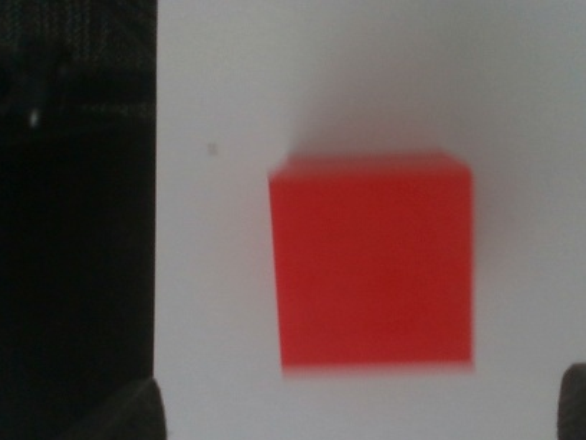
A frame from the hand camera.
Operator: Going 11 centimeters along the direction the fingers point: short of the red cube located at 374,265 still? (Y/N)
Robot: N
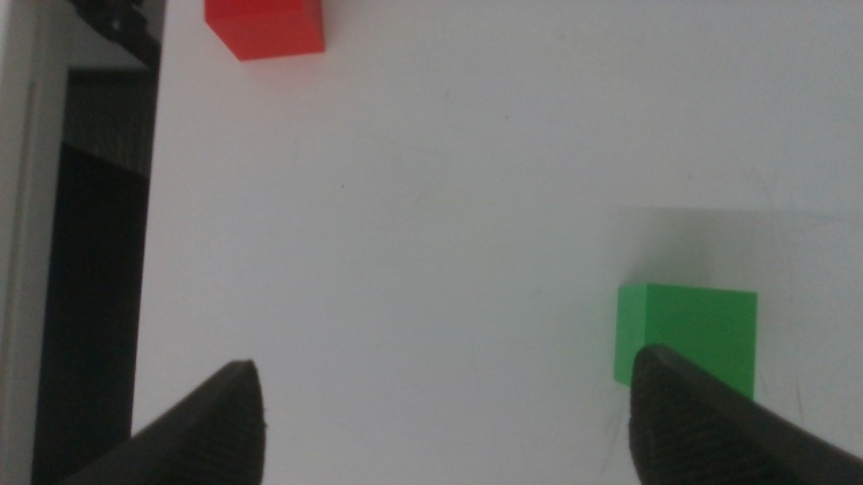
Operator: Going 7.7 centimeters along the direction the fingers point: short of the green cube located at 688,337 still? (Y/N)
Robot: Y
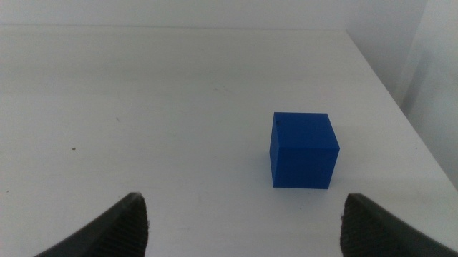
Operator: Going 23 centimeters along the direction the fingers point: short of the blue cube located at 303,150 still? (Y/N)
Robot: N
